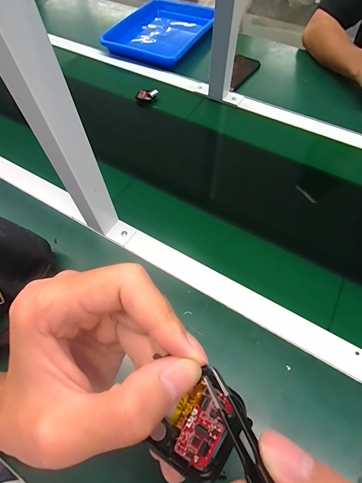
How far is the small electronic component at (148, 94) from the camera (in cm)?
65.1
